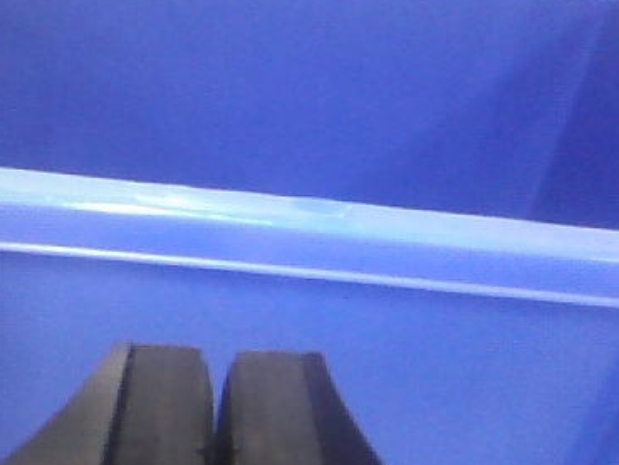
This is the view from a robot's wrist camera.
What distance separates the surface at (596, 156) from the camera? Report lengths in centimetres. Roughly is fine.
About 53 cm.
How much depth separates the surface at (106, 232) from the surface at (405, 27)? Report lengths in centimetres. Roughly is fine.
About 30 cm.
Depth estimate for the surface at (72, 240), please. Report lengths in centimetres. Roughly is fine.
About 21 cm.
